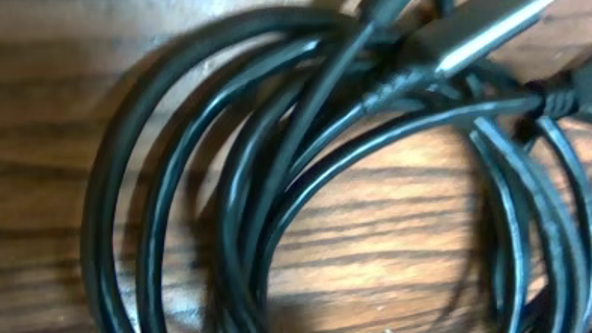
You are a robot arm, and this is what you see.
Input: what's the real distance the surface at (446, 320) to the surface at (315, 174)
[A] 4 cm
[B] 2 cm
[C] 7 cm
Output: [C]
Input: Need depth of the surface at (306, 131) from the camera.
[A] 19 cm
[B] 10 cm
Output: [B]
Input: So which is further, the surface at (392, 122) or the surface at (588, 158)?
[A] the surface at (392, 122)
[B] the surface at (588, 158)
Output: [B]
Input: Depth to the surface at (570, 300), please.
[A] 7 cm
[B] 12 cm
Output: [B]
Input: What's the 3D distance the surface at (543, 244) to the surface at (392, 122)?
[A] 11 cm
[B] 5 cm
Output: [B]
